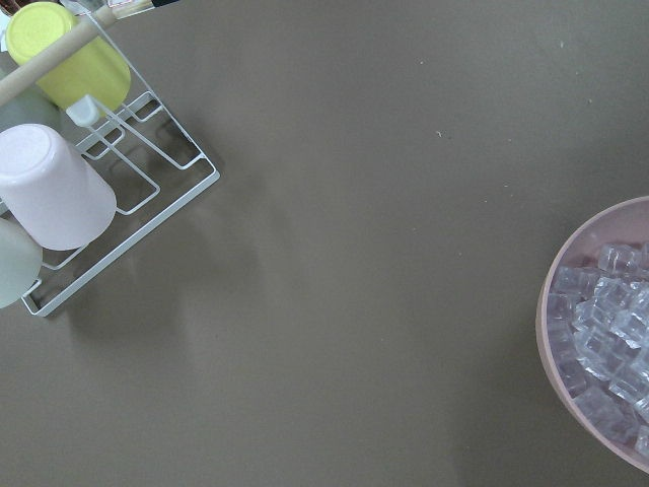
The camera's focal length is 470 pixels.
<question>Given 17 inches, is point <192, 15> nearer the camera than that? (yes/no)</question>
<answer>no</answer>
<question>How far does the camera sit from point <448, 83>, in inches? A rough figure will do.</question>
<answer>19 inches</answer>
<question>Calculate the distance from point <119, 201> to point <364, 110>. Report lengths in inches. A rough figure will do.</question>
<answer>11 inches</answer>
